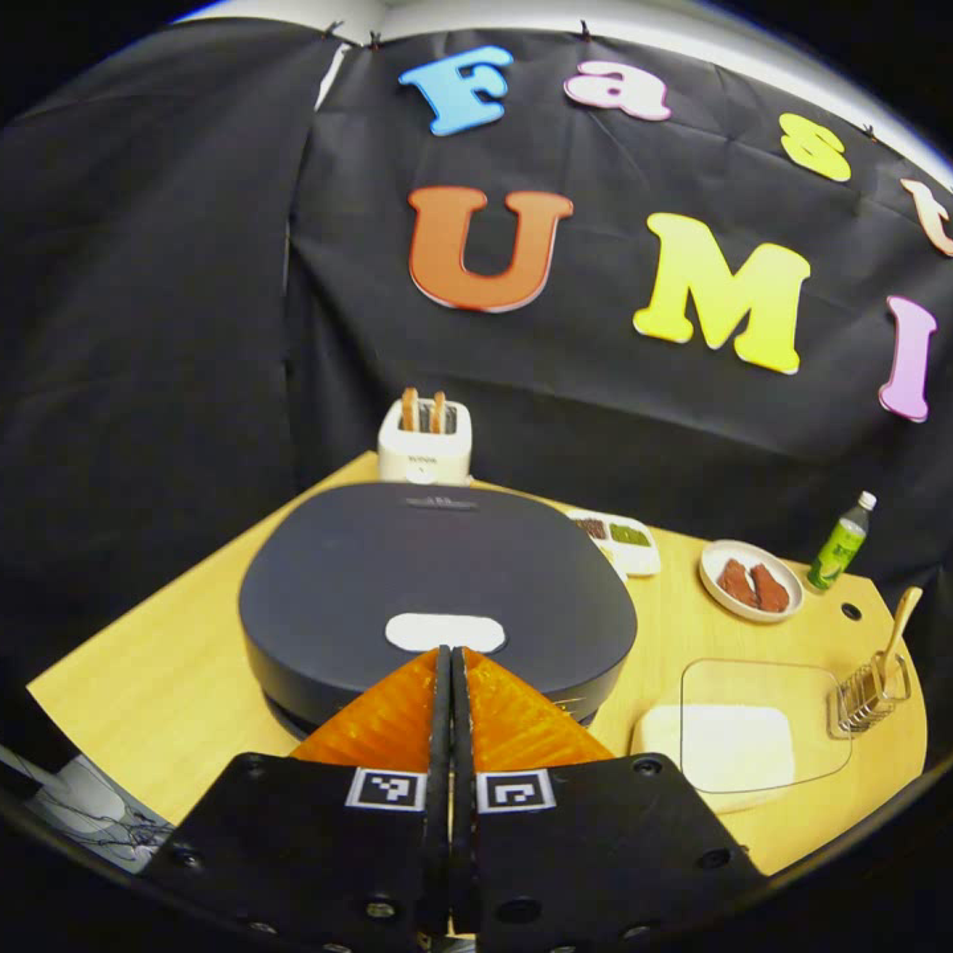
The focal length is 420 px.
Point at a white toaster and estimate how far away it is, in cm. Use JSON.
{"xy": [424, 449], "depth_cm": 58.9}
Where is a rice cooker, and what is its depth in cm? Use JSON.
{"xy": [432, 563], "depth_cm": 27.8}
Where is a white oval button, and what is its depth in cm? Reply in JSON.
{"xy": [444, 630], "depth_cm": 22.3}
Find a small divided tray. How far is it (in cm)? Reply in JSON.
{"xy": [626, 539], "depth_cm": 66.6}
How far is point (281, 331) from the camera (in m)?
0.860
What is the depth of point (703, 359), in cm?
69.9
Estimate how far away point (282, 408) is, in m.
0.951
